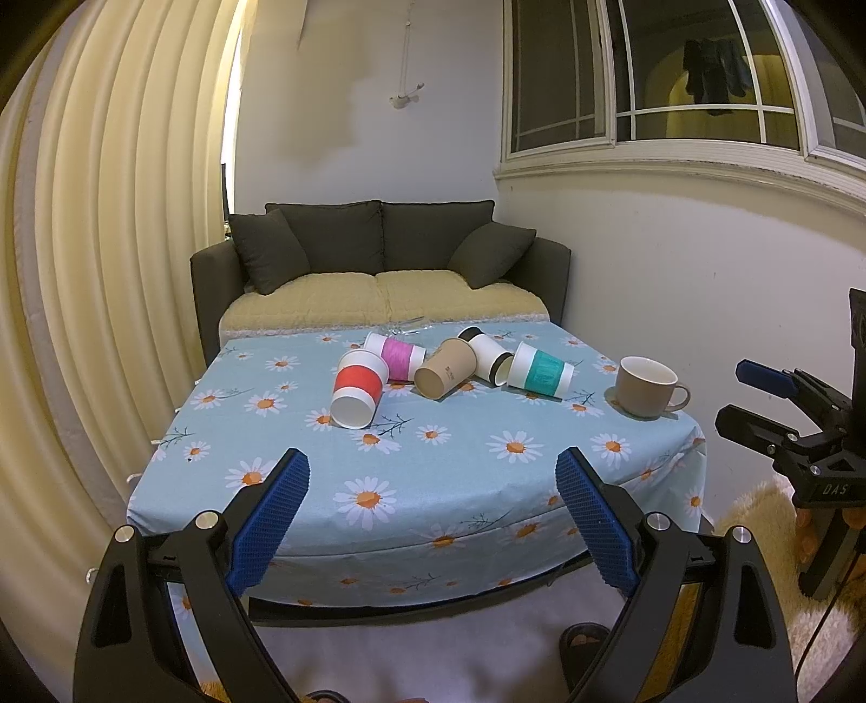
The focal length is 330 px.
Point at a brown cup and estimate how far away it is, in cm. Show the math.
Pixel: (452, 362)
Endpoints: (421, 394), (470, 345)
Apparent size = √((470 - 421)² + (394 - 345)²) = 69 px
Physical size ≈ 10.4 cm
Depth = focal length × physical size / apparent size = 330 × 10.4 / 69 = 49.7 cm
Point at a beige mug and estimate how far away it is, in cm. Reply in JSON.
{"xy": [644, 382], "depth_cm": 40.5}
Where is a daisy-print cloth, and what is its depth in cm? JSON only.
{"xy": [440, 501], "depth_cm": 30.9}
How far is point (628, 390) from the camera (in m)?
0.434
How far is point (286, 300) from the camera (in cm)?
101.8
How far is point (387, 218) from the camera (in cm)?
143.7
